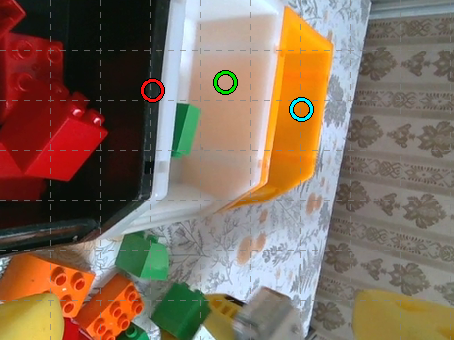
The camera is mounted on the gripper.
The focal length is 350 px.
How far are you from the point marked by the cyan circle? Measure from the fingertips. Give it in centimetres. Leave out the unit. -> 32.1
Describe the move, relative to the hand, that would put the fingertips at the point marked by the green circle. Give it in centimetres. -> 1.7 to the right, 1.8 up and 22.8 forward
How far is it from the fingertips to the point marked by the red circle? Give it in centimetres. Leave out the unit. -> 12.0
